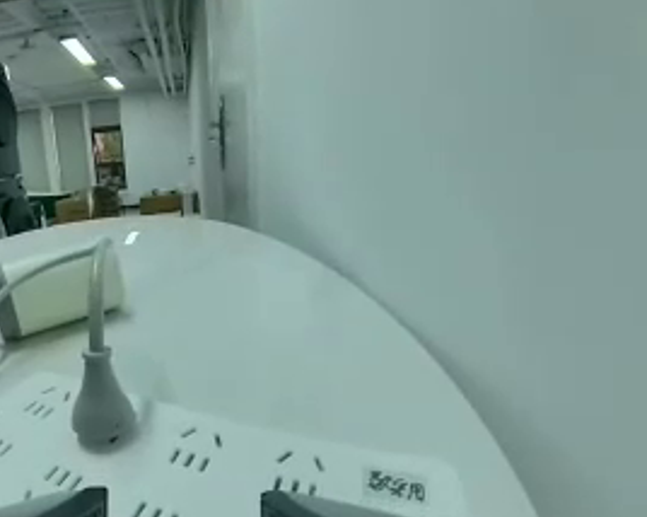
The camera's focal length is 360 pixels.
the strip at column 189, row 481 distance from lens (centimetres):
11.4
